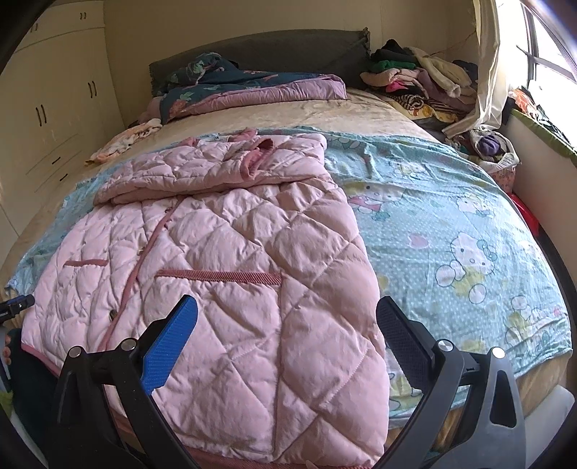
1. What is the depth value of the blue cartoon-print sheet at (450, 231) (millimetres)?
260 millimetres
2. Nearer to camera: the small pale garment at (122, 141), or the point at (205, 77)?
the small pale garment at (122, 141)
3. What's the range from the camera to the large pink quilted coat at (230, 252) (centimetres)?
22.9 centimetres
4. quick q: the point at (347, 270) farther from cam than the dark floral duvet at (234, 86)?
no
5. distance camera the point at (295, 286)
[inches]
7.7 inches
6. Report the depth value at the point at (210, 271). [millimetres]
212 millimetres
